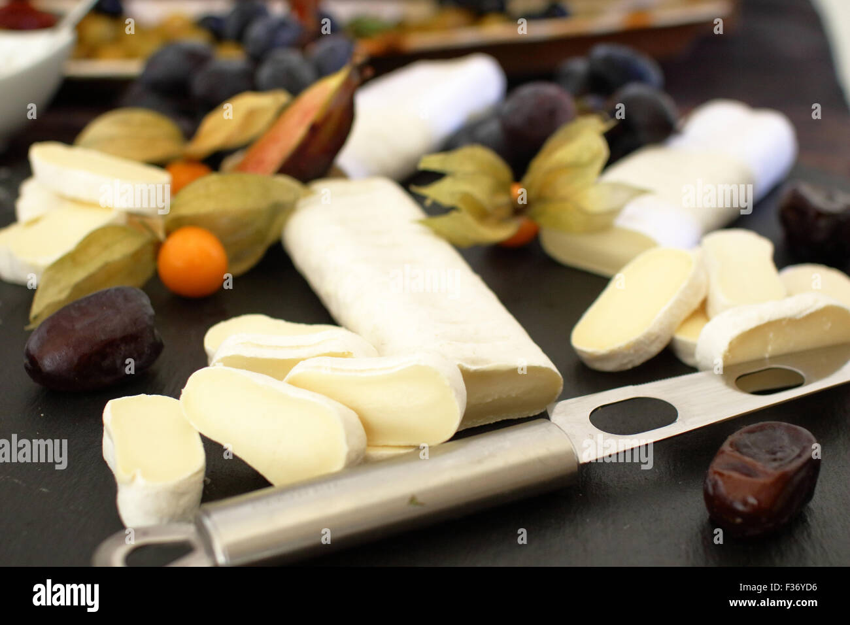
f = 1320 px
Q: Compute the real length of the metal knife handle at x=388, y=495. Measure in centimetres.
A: 9.6 centimetres.
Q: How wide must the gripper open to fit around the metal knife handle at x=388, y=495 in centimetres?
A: 1.7 centimetres.
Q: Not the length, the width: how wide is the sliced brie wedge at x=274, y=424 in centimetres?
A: 2.4 centimetres.
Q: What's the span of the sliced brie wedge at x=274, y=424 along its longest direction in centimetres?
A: 5.1 centimetres.
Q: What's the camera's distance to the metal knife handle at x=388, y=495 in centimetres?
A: 33.5 centimetres.
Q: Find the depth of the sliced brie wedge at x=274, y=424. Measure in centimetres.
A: 35.4 centimetres.
